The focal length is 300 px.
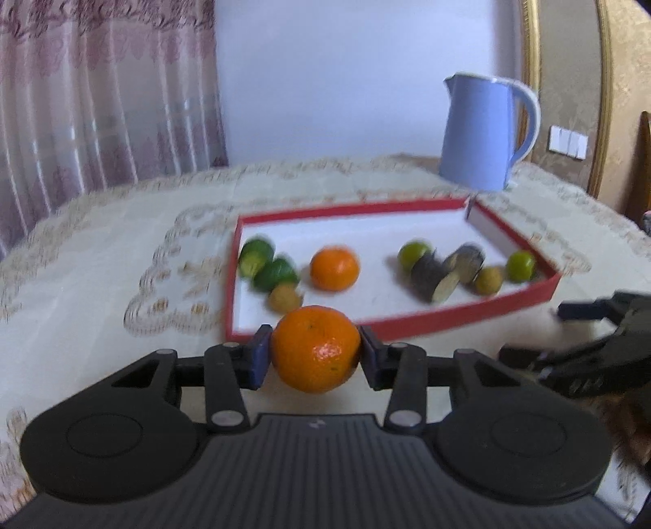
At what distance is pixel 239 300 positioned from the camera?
0.266 meters

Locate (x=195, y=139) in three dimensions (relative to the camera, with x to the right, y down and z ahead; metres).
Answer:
(-0.530, -0.513, 1.178)

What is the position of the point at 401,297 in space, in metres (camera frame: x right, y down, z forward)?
(0.077, 0.036, 0.269)

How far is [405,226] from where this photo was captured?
0.379 m

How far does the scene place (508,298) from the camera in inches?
8.71

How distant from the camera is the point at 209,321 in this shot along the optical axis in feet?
0.808

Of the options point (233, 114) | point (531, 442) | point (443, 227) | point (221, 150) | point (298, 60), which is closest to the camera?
point (531, 442)

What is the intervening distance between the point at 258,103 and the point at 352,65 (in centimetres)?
42.7

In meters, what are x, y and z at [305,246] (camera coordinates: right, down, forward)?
(-0.013, -0.012, 0.342)

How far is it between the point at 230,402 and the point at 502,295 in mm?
231

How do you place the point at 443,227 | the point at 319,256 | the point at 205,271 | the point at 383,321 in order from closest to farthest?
the point at 383,321 → the point at 319,256 → the point at 205,271 → the point at 443,227

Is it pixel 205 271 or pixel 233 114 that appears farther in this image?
pixel 233 114

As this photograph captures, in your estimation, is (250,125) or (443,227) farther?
(250,125)

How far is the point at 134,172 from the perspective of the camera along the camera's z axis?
85.4 centimetres

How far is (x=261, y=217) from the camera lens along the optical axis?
1.141ft

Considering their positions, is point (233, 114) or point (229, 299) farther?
point (233, 114)

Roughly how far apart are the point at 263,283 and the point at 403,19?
3.651 ft

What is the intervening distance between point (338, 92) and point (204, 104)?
0.593m

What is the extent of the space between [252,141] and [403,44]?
2.488 feet

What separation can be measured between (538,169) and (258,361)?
97.1 cm

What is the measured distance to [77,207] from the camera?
51.1cm

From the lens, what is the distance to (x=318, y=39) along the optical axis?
0.954 meters

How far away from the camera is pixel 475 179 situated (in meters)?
0.518
